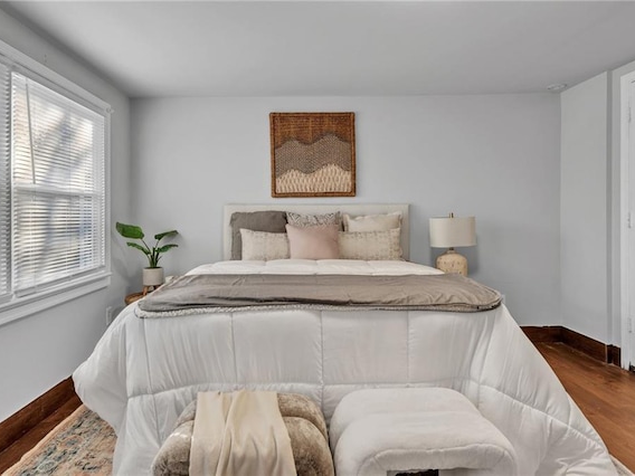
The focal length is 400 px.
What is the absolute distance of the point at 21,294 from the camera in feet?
7.56

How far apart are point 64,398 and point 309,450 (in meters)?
2.17

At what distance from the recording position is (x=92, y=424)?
2.28 m

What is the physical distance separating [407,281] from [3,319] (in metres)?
2.17

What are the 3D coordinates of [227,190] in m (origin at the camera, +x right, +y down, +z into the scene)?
(-0.88, -0.46, 3.90)

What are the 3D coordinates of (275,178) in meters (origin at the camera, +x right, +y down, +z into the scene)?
(-0.41, -0.58, 3.89)

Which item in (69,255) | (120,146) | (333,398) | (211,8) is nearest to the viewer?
(333,398)

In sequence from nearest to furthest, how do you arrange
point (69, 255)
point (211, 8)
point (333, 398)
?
1. point (333, 398)
2. point (211, 8)
3. point (69, 255)

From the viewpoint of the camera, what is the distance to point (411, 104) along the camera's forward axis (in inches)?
153

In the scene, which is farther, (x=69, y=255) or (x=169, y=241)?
(x=169, y=241)

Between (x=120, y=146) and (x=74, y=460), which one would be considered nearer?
(x=74, y=460)

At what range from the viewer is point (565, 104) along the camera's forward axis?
151 inches

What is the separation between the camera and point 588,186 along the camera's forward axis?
3523 millimetres

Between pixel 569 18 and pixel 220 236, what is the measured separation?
3153mm

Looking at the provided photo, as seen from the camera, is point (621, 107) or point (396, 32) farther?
point (621, 107)

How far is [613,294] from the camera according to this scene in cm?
329

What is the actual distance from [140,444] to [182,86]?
2.92 m

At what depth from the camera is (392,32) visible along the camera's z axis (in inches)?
101

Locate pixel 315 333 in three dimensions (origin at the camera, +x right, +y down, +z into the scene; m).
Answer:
(-0.01, 0.42, 1.78)

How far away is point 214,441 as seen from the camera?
4.31ft

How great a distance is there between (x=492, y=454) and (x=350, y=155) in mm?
3006

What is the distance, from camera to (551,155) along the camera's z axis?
12.8 ft

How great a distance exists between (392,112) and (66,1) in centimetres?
272
